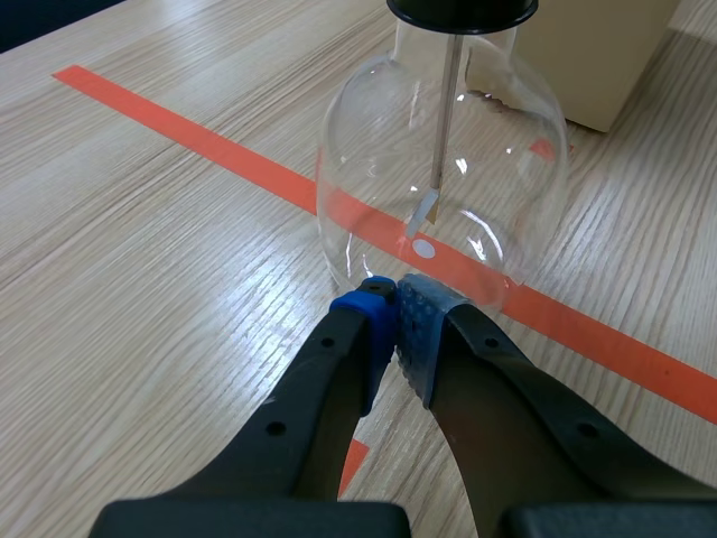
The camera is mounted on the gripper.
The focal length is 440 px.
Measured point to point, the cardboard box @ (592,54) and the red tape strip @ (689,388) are 18.1 centimeters apart.
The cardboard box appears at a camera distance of 24.0 centimeters.
